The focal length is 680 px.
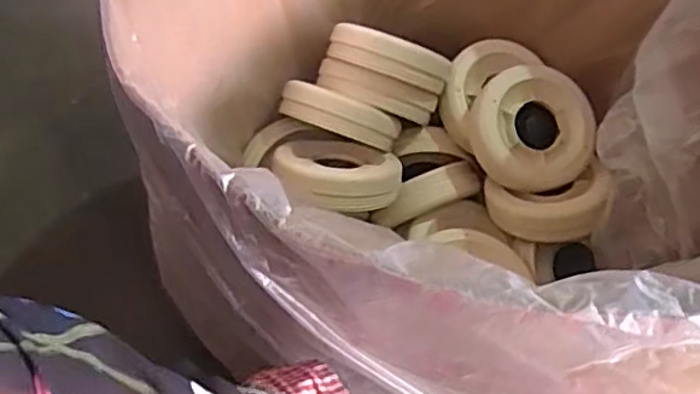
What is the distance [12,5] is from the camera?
1.49m

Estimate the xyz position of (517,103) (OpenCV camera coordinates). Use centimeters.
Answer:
(21.0, -11.8, 86.4)

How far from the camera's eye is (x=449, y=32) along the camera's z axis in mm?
919

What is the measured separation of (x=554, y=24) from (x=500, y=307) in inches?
26.21

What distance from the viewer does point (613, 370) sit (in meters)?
0.33

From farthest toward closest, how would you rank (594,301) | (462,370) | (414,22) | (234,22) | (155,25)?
(414,22) → (234,22) → (155,25) → (462,370) → (594,301)

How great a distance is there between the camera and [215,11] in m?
0.68

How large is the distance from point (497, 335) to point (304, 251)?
0.10 metres

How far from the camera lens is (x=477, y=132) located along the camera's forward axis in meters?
0.88

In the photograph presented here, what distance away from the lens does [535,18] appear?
88.4 centimetres

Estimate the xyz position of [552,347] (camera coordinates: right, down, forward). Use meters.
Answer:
(0.095, 0.071, 0.328)

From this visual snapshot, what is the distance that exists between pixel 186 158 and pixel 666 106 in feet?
1.60

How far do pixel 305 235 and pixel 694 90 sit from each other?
1.542 ft

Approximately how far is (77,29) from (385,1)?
85.4 cm

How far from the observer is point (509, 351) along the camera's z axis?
339mm

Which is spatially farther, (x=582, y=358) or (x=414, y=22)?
(x=414, y=22)

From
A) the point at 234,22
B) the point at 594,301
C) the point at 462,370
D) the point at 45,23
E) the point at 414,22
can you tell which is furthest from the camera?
the point at 45,23

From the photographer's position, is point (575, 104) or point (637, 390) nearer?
point (637, 390)

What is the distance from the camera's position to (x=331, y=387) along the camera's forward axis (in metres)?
0.40

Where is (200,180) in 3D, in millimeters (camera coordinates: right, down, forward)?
(-81, -9, 369)

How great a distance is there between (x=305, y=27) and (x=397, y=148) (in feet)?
0.66

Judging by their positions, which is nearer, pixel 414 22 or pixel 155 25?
pixel 155 25

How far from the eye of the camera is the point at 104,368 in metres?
0.28
